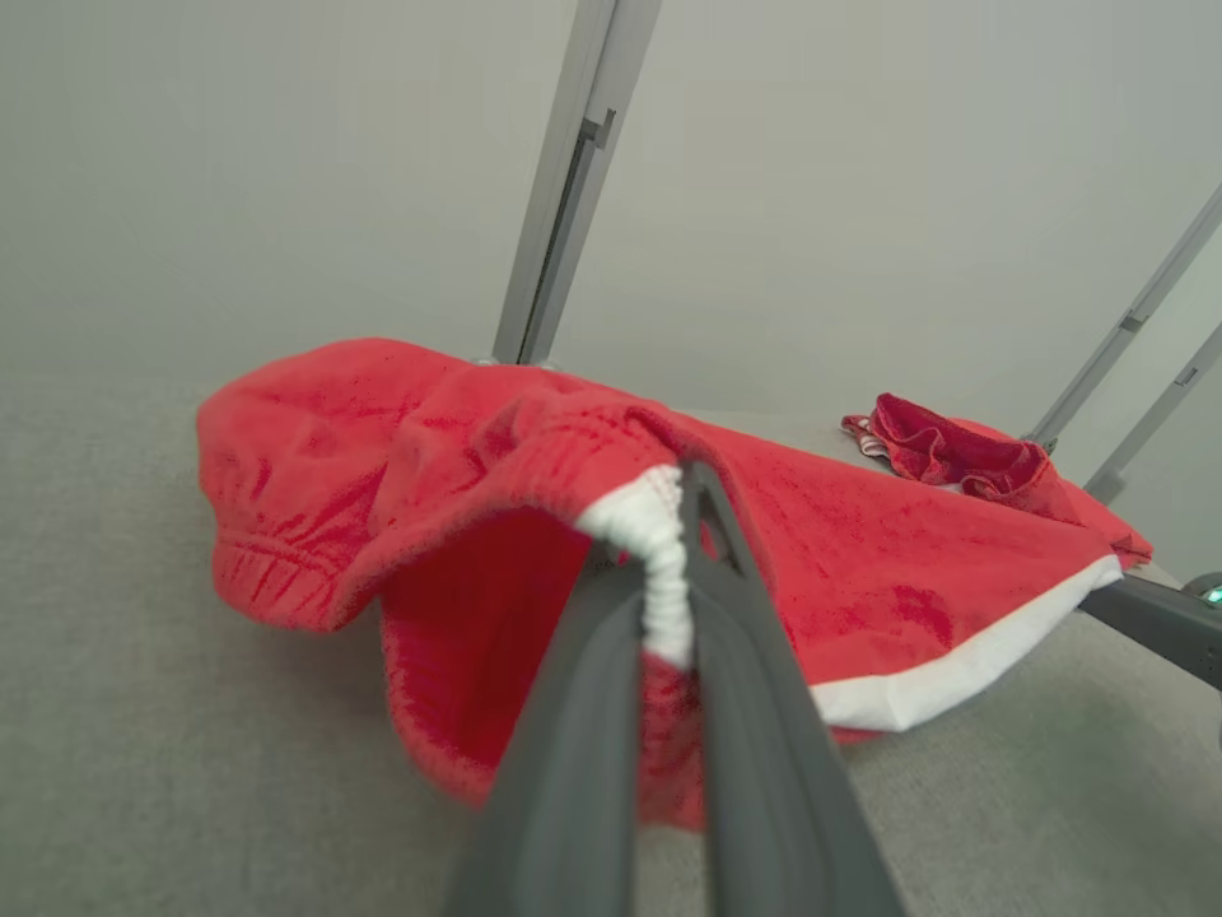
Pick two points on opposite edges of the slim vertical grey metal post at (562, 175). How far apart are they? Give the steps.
True size ≈ 6.2 cm
Edges: (538, 168), (601, 188)
Size in the image = √((601 - 538)² + (188 - 168)²) = 66 px
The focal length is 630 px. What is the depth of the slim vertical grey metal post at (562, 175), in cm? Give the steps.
Distance from the camera = focal length × true size / size in the image = 630 × 6.2 / 66 = 59.2 cm
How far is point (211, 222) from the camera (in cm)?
48.4
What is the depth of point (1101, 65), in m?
0.767
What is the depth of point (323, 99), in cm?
46.9
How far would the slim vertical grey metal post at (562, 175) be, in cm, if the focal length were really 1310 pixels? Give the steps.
Distance from the camera = focal length × true size / size in the image = 1310 × 6.2 / 66 = 123.1 cm
